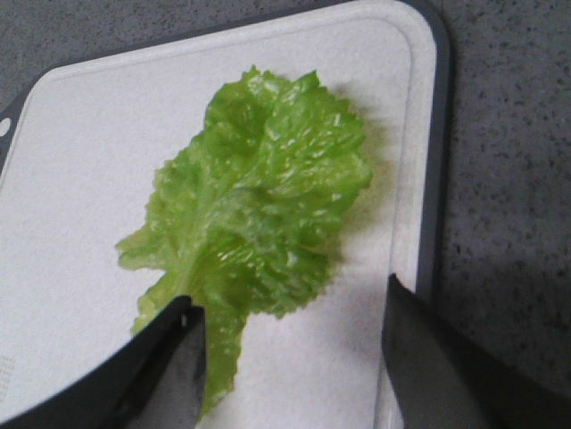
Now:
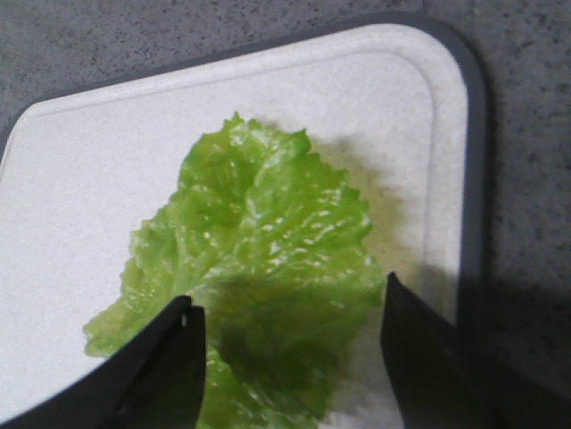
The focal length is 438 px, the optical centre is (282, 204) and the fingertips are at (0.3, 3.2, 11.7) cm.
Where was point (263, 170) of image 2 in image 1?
[280, 104]
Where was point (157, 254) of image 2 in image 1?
[180, 184]
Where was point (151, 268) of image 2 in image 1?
[174, 197]
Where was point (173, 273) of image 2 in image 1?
[197, 195]
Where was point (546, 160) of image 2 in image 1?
[491, 96]
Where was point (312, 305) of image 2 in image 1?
[316, 200]
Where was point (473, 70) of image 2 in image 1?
[441, 32]
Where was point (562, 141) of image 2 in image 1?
[502, 82]
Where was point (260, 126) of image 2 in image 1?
[273, 77]
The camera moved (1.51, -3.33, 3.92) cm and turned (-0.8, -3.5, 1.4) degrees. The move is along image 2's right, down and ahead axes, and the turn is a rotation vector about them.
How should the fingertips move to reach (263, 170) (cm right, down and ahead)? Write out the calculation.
Same point in image 1: (280, 104)
Lens distortion: small
Without the rotation = (280, 104) rotated by (0.8, 3.5, -1.4) degrees = (304, 97)
Parallax in y = 97 - 170 = -73 px
Pixels from centre = 97 - 204 = -107 px
Depth = (focal length * move down - pixels from centre * move ahead) / parallax = (438 * (-3.33) - (-107) * 3.92) / (-73) = (-1458.54 - (-419.44)) / (-73) = -1039.1 / (-73) = 14.2 cm
Right of the camera = (x - centre x) * depth / focal length = (263 - 282) * 14.2 / 438 = -0.6 cm
Down from the camera = (y - centre y) * depth / focal length = (170 - 204) * 14.2 / 438 = -1.1 cm
From the fingertips = (right, down, depth) - fingertips = (-0.6, -1.1, 14.2) - (0.3, 3.2, 11.7) = (-0.9, -4.3, 2.5) cm
Between the fingers? no
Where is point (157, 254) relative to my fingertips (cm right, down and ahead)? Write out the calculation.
Same point in image 1: (180, 184)
Lens distortion: small
Without the rotation = (180, 184) rotated by (0.8, 3.5, -1.4) degrees = (207, 180)
Parallax in y = 180 - 254 = -74 px
Pixels from centre = 180 - 204 = -24 px
Depth = (focal length * move down - pixels from centre * move ahead) / parallax = (438 * (-3.33) - (-24) * 3.92) / (-74) = (-1458.54 - (-94.08)) / (-74) = -1364.46 / (-74) = 18.4 cm
Right of the camera = (x - centre x) * depth / focal length = (157 - 282) * 18.4 / 438 = -5.3 cm
Down from the camera = (y - centre y) * depth / focal length = (254 - 204) * 18.4 / 438 = 2.1 cm
From the fingertips = (right, down, depth) - fingertips = (-5.3, 2.1, 18.4) - (0.3, 3.2, 11.7) = (-5.6, -1.1, 6.7) cm
Between the fingers? no
